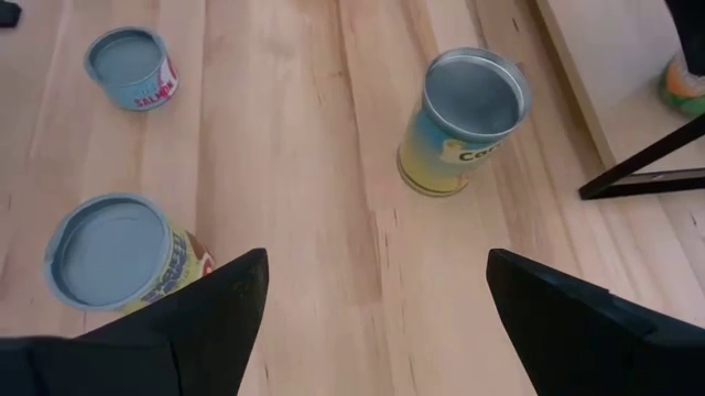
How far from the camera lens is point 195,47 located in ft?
1.130

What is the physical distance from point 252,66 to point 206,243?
17.5cm

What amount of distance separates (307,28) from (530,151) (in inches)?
9.75

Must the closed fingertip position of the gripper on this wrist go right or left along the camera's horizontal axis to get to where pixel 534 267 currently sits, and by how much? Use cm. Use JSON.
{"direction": "right", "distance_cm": 3.5}

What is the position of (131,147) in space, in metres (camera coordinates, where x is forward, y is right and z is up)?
(0.302, -0.187, 0.045)

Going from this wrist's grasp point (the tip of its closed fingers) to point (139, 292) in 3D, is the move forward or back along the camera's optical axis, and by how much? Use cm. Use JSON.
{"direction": "forward", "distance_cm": 7.2}

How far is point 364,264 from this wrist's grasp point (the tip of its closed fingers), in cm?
17.0

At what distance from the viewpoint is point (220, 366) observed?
0.075 meters

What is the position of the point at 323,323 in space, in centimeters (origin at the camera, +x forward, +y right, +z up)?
(25.9, -2.0, -9.0)

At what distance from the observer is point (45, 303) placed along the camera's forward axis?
0.833 feet

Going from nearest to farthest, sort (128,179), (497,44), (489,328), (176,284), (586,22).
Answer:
(176,284) → (489,328) → (128,179) → (586,22) → (497,44)

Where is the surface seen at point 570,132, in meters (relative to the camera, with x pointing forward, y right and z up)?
(0.331, 0.205, 0.064)

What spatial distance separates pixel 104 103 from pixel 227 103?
109mm

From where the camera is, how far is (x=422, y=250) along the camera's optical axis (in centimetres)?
28.3

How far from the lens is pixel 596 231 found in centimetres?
29.7

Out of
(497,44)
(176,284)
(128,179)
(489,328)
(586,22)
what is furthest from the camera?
(497,44)

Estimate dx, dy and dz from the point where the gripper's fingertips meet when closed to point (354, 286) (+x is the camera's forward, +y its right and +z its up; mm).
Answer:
(161, -8, -47)

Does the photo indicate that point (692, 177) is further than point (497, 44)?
No

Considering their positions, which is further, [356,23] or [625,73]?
[356,23]

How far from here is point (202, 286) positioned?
3.05 inches

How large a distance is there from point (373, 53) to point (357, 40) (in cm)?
2.3

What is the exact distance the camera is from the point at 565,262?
28.6cm

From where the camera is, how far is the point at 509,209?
30.0 cm

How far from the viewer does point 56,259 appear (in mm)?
187

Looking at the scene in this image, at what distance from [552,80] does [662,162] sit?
12.8 cm

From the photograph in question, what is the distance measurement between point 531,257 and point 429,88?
6.48 inches

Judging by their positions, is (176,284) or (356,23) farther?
(356,23)
